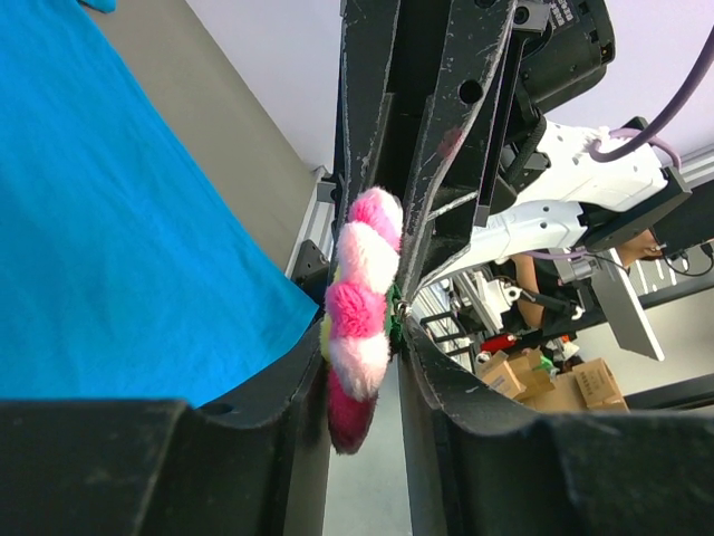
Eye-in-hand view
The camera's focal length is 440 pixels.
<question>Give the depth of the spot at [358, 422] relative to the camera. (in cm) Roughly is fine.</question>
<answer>Maybe 10 centimeters.</answer>
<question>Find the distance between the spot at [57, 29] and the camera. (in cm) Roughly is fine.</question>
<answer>Looks like 36 centimeters.</answer>
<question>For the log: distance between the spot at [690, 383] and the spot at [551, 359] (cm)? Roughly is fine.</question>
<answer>My estimate is 108 centimeters.</answer>
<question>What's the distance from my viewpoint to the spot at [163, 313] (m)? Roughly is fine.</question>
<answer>Roughly 0.35 meters.</answer>
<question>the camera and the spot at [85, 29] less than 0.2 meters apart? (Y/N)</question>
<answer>N</answer>
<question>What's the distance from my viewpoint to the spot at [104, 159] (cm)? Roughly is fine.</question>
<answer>Roughly 35 centimeters.</answer>
